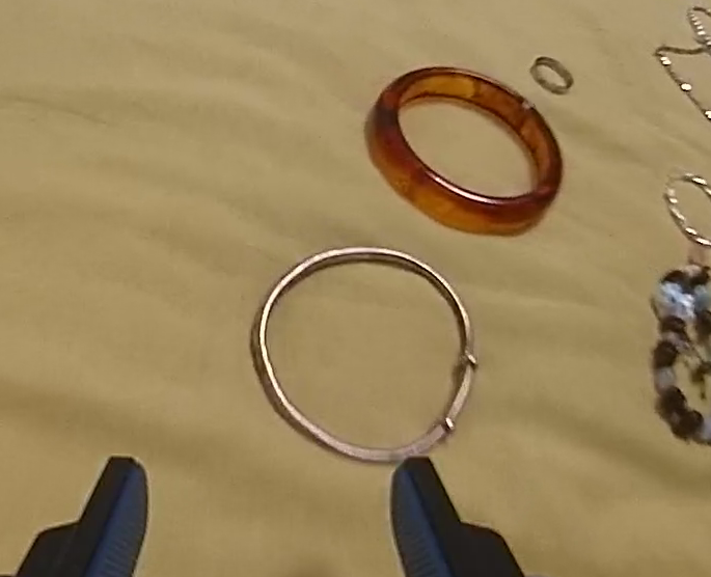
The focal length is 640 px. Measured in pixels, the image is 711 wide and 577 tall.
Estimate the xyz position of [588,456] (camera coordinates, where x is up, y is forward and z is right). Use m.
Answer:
(-0.052, 0.190, 0.076)

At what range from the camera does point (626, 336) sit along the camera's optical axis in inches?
8.55

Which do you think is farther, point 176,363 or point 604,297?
point 604,297

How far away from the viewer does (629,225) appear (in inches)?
9.71

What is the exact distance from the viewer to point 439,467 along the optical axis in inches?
6.89

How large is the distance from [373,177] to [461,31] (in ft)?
0.366

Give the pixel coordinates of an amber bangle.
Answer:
(464, 150)

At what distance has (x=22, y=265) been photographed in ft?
0.567

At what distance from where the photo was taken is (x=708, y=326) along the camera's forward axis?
0.233m

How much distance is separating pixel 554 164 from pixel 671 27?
216 millimetres

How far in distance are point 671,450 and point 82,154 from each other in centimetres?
22.8

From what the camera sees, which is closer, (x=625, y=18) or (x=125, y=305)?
(x=125, y=305)

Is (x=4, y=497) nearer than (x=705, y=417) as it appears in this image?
Yes

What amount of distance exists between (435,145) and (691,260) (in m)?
0.123

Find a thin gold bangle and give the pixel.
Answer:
(365, 369)

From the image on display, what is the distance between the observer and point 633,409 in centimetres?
20.3

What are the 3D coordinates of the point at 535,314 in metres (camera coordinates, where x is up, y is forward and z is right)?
(-0.009, 0.211, 0.061)

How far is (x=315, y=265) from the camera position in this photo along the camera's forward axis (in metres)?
0.198

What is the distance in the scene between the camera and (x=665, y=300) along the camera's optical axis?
23.1 cm
